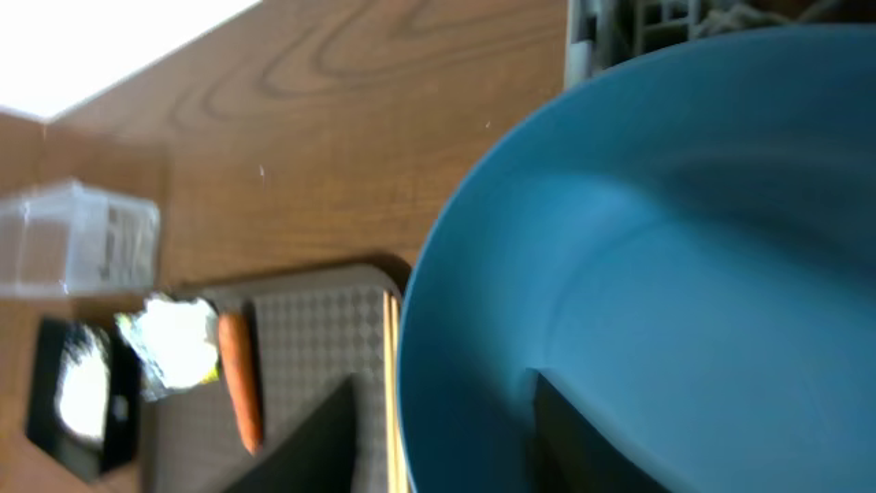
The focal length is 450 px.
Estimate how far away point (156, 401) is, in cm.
54.0
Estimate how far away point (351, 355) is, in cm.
37.5
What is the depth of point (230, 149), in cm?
51.3
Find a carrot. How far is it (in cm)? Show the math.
Pixel: (233, 330)
Opposite edges: (230, 314), (251, 453)
Size in the image = √((251 - 230)² + (453 - 314)²) = 141 px
Actual size ≈ 13.4 cm
Distance = focal length · actual size / size in the image = 450 · 13.4 / 141 = 42.8 cm
